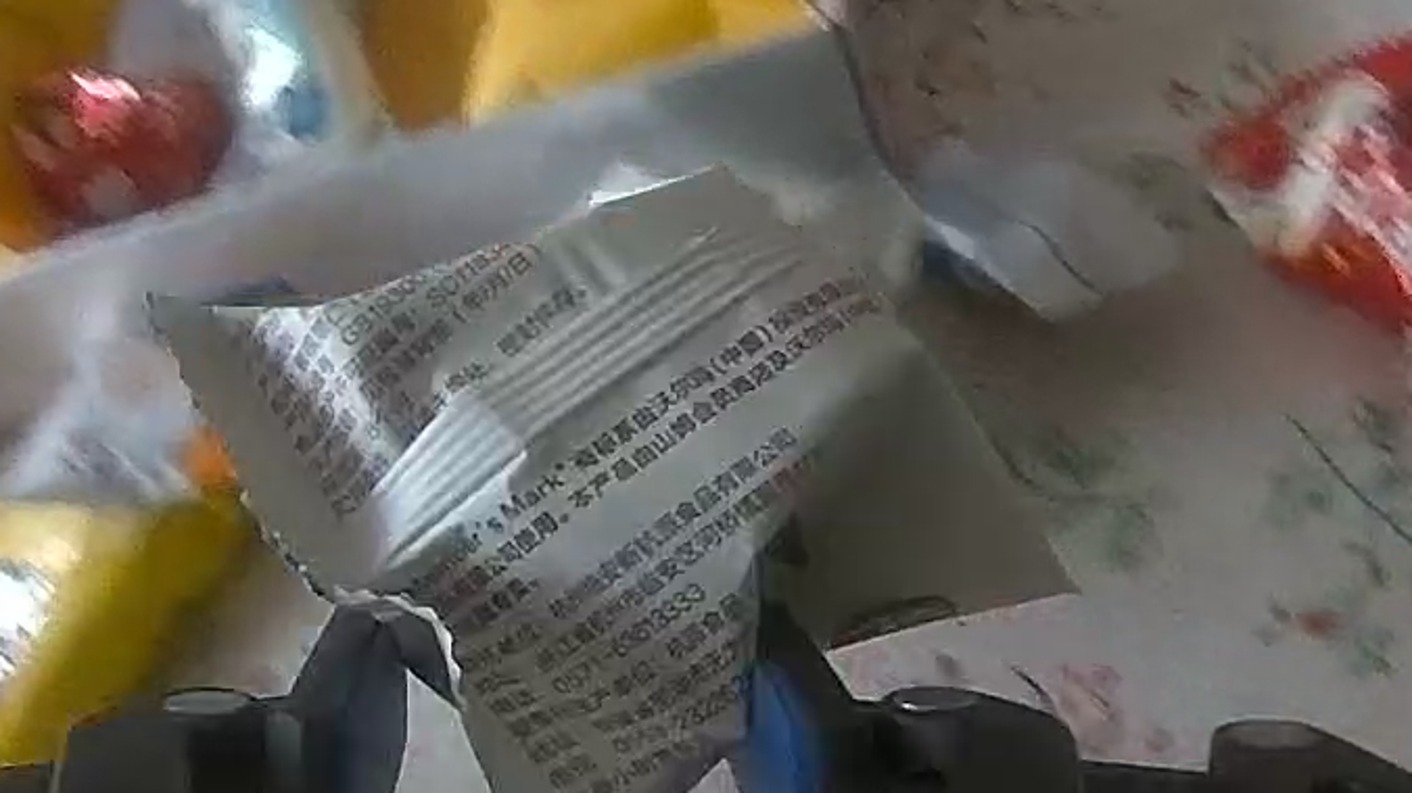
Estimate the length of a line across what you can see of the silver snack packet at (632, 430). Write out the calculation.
Real span ≈ 5.5 cm
Opposite edges: (348, 594), (881, 288)
Span in the image = √((881 - 348)² + (594 - 288)²) = 615 px
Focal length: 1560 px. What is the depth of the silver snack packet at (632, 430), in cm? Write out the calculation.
Depth = focal length · real span / span in the image = 1560 · 5.5 / 615 = 14.0 cm
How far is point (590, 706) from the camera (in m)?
0.125
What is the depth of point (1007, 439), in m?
0.240
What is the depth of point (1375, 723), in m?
0.190
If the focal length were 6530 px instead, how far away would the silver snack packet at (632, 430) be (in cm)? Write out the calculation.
Depth = focal length · real span / span in the image = 6530 · 5.5 / 615 = 58.4 cm
